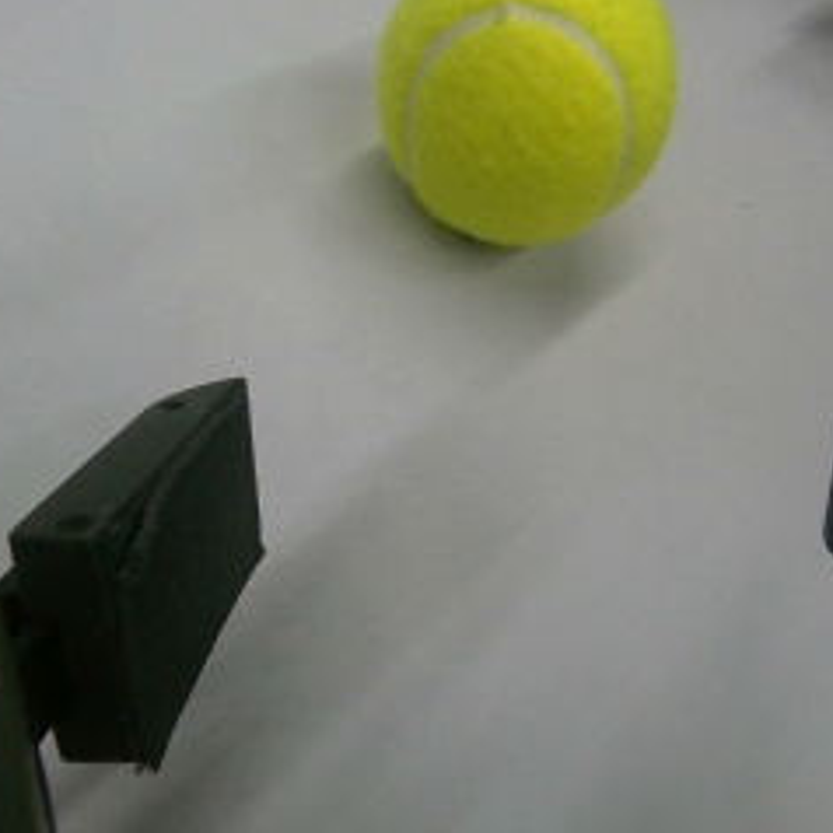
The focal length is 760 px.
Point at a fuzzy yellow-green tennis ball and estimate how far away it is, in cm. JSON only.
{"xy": [523, 75], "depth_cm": 14.1}
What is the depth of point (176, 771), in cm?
11.4
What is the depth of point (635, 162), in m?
0.158
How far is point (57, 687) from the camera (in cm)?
6.6
